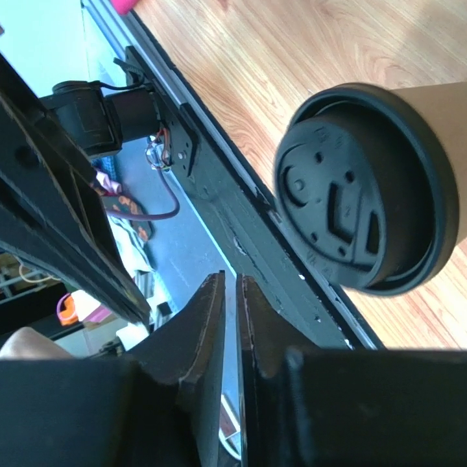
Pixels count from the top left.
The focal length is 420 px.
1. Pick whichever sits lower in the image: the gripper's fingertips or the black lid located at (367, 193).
the gripper's fingertips
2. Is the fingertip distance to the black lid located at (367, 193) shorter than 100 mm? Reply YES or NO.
YES
